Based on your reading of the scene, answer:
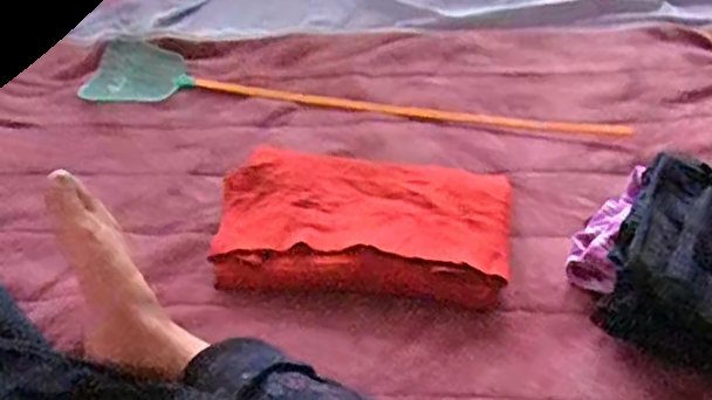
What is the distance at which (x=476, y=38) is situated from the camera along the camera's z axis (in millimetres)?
1062

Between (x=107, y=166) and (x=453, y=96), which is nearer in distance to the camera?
(x=107, y=166)

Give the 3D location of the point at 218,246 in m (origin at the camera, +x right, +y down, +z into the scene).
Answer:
(-0.152, 0.051, 0.815)

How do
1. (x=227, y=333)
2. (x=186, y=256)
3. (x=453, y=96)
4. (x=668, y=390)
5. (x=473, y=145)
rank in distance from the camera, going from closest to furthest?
1. (x=668, y=390)
2. (x=227, y=333)
3. (x=186, y=256)
4. (x=473, y=145)
5. (x=453, y=96)

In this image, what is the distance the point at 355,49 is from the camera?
1.070 metres

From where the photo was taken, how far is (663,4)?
1089 mm

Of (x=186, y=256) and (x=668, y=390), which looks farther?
(x=186, y=256)

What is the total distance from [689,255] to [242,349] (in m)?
0.416

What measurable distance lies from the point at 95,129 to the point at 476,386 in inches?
24.22

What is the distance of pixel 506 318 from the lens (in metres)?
0.747

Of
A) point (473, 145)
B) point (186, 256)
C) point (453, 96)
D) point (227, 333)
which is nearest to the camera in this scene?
point (227, 333)

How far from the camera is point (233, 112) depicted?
3.230 ft

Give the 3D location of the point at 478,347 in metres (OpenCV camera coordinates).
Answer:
(0.120, 0.145, 0.726)

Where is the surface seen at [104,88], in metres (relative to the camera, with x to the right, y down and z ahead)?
(-0.352, -0.157, 1.036)

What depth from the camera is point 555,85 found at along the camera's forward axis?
0.996 meters

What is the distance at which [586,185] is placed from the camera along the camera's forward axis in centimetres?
86.7

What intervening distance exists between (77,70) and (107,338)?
530 mm

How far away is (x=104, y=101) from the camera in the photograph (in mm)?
1030

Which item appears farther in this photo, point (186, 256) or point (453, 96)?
point (453, 96)

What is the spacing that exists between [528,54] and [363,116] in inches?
10.20

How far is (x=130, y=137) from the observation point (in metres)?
0.985

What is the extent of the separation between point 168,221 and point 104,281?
0.204 meters

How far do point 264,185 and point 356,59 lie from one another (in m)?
0.310
